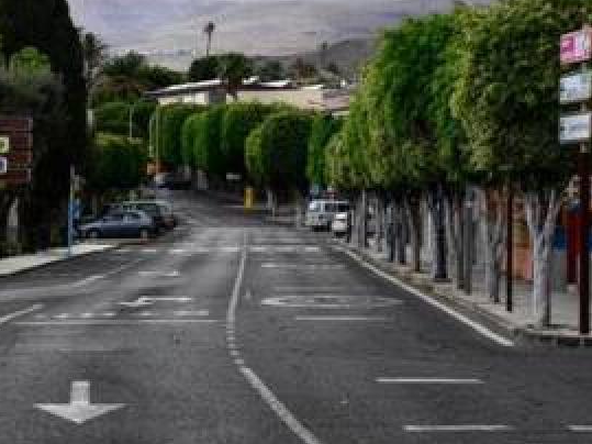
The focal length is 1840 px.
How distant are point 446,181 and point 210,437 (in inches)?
1157

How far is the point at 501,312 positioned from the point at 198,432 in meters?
17.7

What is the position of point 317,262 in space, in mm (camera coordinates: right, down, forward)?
(718, 1316, 60556)

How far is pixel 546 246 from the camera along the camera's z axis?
2807cm

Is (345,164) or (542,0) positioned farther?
(345,164)

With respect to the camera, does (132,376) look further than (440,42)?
No

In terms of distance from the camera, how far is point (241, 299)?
37242 mm

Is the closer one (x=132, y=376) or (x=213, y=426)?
(x=213, y=426)

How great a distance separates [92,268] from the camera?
56.6 meters

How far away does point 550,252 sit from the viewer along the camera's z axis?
27.8 metres

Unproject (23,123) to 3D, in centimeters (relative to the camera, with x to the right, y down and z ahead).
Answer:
(-928, -335, 6262)

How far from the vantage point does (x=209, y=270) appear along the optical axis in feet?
172

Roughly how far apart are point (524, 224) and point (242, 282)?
8.48 metres

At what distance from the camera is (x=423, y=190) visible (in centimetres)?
5013

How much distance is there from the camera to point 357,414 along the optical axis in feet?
52.1

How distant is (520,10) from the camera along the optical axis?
89.5 feet

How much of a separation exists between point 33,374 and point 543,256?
1051 cm

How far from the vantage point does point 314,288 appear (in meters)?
42.3

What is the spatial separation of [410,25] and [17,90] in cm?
2880

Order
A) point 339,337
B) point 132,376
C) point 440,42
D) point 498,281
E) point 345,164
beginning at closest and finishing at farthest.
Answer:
point 132,376, point 339,337, point 498,281, point 440,42, point 345,164

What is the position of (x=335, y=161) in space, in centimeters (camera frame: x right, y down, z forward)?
(159, -246, 7474)

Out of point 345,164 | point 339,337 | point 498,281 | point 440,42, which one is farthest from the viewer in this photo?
point 345,164

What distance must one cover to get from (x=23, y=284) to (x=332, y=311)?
16.4 metres
